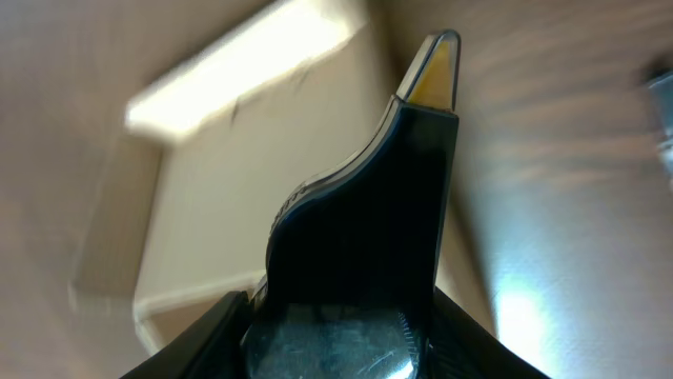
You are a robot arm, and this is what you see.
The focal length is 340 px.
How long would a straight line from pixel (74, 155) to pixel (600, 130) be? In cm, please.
approx. 42.0cm

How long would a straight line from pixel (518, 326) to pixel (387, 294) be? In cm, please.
approx. 21.8cm

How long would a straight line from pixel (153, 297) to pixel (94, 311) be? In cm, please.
approx. 27.0cm

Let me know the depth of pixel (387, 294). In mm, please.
approx. 79mm

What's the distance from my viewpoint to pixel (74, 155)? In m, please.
approx. 0.323m

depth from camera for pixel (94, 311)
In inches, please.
approx. 15.7in

